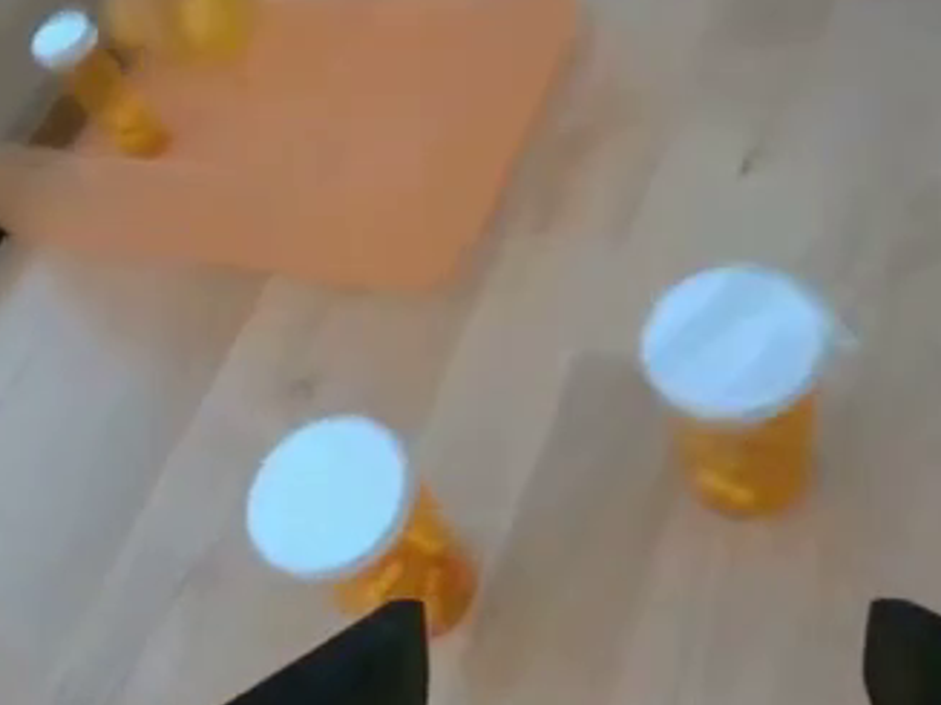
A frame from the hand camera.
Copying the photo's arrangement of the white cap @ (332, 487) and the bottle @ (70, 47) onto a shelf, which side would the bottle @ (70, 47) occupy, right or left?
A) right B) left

B)

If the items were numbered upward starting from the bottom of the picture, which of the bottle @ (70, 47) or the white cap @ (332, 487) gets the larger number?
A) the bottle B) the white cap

A)

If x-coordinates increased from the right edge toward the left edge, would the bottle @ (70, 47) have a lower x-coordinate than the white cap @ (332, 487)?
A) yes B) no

B)

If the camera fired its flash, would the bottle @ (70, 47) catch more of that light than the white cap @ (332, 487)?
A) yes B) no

B)

